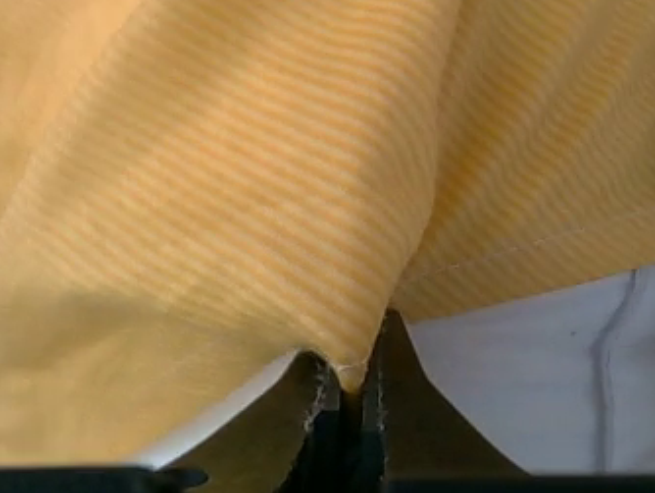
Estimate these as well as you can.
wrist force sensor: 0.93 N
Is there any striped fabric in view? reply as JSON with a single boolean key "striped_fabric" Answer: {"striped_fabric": true}
Give me the range from the camera to the point at (573, 258). Answer: About 16.5 centimeters
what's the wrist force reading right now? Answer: 0.93 N
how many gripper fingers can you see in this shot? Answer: There are two gripper fingers in view.
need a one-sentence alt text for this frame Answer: A robot gripper pinches the edge of a yellow-orange striped cloth above a pale surface.
closer one? the spot at (352, 46) / the point at (599, 242) Answer: The spot at (352, 46)
